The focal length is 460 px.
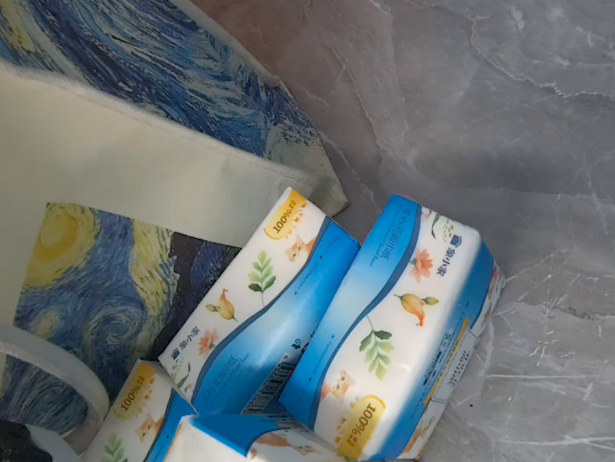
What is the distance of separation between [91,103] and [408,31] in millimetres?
279

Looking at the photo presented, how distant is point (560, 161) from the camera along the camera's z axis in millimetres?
310

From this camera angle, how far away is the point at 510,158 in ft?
1.086

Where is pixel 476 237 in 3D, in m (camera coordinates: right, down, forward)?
(0.091, 0.003, 0.234)

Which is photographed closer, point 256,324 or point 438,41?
point 256,324

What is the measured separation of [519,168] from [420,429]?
193mm

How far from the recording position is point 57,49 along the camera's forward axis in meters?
0.265

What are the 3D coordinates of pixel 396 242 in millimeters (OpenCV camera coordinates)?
(52, 6, 258)

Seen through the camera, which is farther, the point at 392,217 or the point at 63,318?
the point at 63,318

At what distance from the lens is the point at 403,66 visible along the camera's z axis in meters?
0.413

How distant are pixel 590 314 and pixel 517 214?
84mm

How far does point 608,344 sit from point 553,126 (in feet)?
0.515

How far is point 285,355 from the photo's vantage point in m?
0.284

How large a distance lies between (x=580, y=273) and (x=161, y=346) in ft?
0.953

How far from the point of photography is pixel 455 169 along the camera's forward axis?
0.352m

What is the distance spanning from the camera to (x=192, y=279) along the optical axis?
1.100ft

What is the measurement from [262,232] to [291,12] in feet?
0.954

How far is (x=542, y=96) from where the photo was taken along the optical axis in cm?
33.4

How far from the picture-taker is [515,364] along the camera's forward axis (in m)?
0.281

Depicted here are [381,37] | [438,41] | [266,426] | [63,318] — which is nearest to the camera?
[266,426]

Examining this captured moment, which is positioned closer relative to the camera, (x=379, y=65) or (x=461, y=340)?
(x=461, y=340)

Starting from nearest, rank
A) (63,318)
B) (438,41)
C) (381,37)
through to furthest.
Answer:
1. (63,318)
2. (438,41)
3. (381,37)

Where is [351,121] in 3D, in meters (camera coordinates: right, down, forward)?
(0.043, -0.091, 0.422)
